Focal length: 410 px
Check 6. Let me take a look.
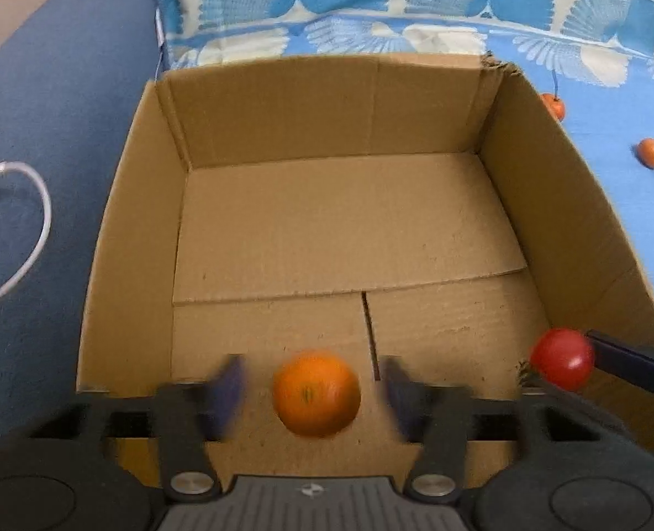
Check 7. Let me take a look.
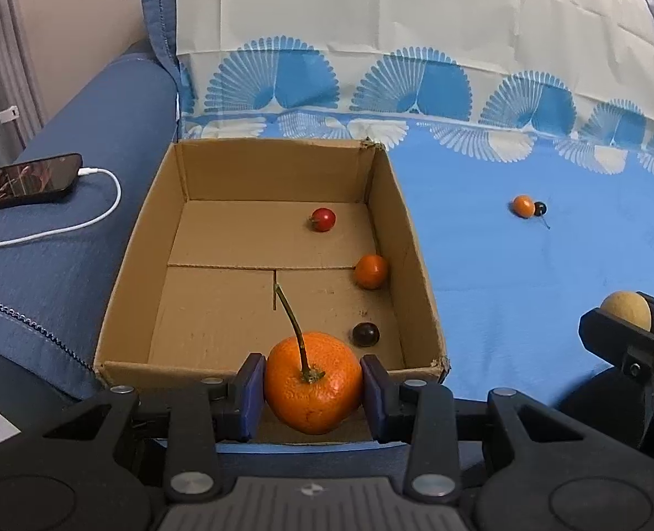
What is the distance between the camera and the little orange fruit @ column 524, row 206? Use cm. 63.6
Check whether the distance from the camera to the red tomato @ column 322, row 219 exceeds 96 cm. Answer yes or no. no
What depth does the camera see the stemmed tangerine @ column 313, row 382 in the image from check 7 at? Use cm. 12.7
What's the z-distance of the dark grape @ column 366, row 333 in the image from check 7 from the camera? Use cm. 41.8
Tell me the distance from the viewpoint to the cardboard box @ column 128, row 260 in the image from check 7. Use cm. 35.9
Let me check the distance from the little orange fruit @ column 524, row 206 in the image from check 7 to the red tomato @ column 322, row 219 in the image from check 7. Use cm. 35.7
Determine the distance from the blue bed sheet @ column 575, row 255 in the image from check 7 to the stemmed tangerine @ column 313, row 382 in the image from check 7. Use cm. 61.9
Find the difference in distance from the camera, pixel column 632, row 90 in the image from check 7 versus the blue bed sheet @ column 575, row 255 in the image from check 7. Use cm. 20.4
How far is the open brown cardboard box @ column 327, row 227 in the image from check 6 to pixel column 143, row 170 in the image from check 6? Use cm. 14.2
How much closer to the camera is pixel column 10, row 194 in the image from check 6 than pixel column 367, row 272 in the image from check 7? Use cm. 28.4
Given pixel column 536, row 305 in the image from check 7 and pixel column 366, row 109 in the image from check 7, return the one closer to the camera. pixel column 536, row 305 in the image from check 7
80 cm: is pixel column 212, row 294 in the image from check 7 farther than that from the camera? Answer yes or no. no
